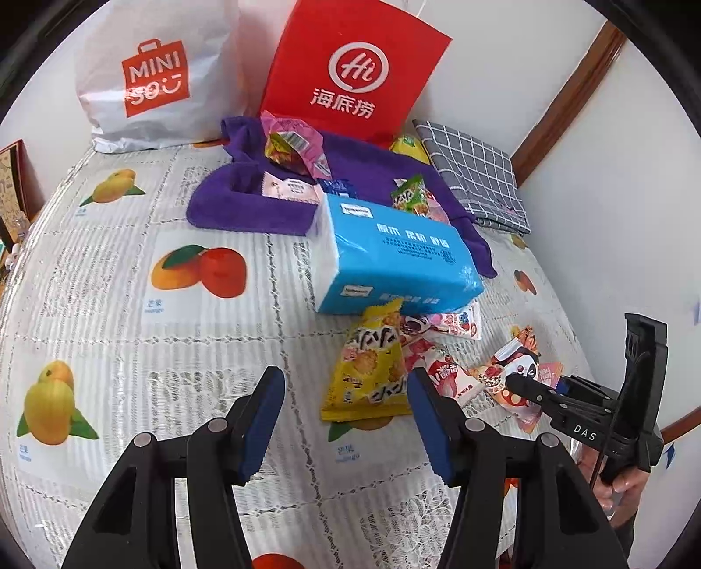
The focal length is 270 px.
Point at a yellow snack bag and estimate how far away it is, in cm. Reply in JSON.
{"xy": [368, 382], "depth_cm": 16.8}
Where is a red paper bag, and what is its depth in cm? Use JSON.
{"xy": [359, 74], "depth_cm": 27.5}
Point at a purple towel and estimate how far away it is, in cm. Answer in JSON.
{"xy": [227, 200], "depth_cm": 20.6}
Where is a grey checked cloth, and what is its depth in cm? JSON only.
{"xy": [478, 172], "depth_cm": 49.9}
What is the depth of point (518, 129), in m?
0.509
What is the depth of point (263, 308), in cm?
20.3
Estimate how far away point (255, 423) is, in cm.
7.8
